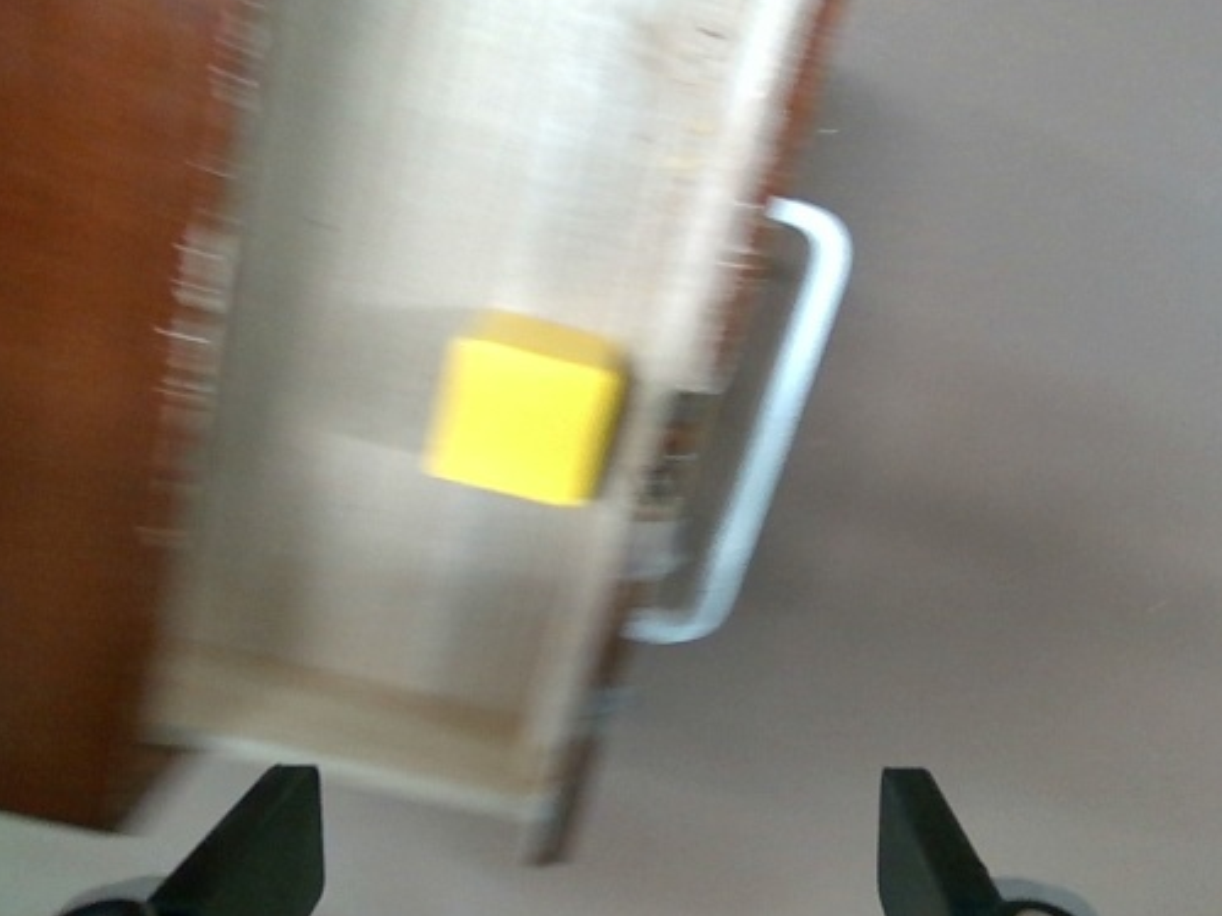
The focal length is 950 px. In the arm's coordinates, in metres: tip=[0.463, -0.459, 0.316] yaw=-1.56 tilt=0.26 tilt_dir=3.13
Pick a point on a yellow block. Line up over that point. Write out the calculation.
Yellow block: at (527, 388)
Spot straight below the gripper: (634, 467)
Error right in the image: about -0.033 m
Error up in the image: about 0.029 m
Image right, in the arm's axes = (cos(yaw), sin(yaw)) = (cos(-1.56), sin(-1.56)) = (0.011, -1.000)
Image up, in the arm's axes = (-sin(yaw), cos(yaw)) = (1.000, 0.011)
Move = error right * image right + error up * image up = -0.033 * (0.011, -1.000) + 0.029 * (1.000, 0.011) = (0.029, 0.033) m
Target = tip + move = (0.463, -0.459) + (0.029, 0.033) = (0.492, -0.426) m
Length of the move = sqrt(0.029^2 + 0.033^2) = 0.044 m
Lined up to begin with (within 0.02 m)? 0.044 >= 0.02, so no
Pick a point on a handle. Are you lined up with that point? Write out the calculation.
Handle: at (811, 307)
Spot straight below the gripper: (634, 467)
Error right in the image: about 0.080 m
Error up in the image: about 0.019 m
Image right, in the arm's axes = (cos(yaw), sin(yaw)) = (cos(-1.56), sin(-1.56)) = (0.011, -1.000)
Image up, in the arm's axes = (-sin(yaw), cos(yaw)) = (1.000, 0.011)
Move = error right * image right + error up * image up = 0.080 * (0.011, -1.000) + 0.019 * (1.000, 0.011) = (0.020, -0.080) m
Target = tip + move = (0.463, -0.459) + (0.020, -0.080) = (0.483, -0.539) m
Length of the move = sqrt(0.020^2 + (-0.080)^2) = 0.082 m
Lined up (within 0.02 m)? 0.082 >= 0.02, so no
